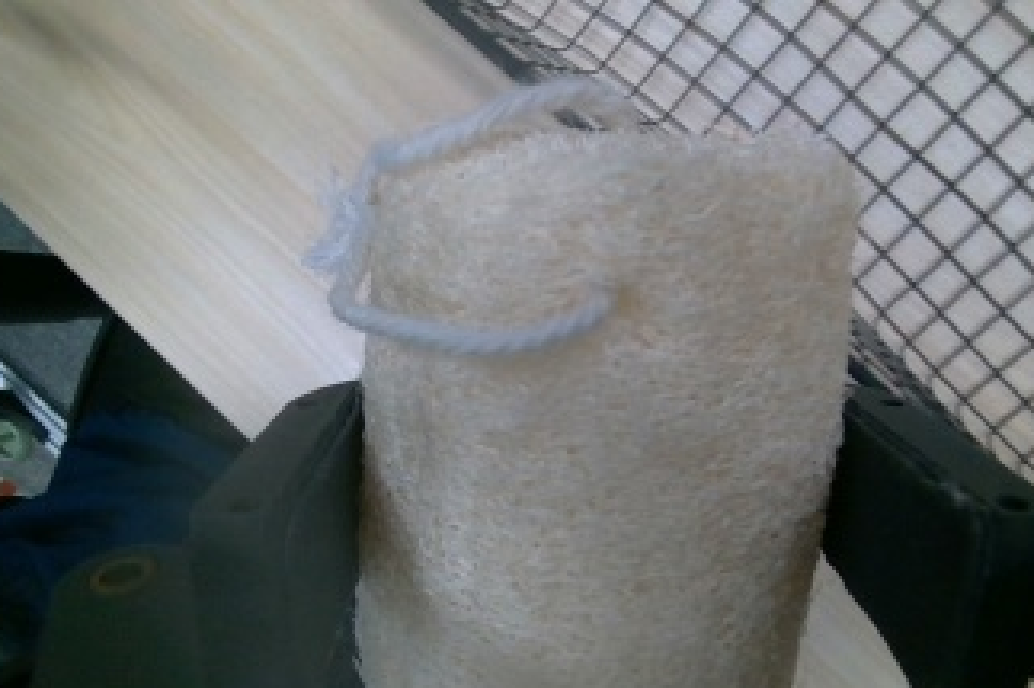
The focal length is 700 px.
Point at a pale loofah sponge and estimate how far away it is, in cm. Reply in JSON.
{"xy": [593, 433], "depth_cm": 7.1}
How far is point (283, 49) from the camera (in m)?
0.261
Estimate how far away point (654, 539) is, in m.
0.074
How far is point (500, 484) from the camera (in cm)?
7.4
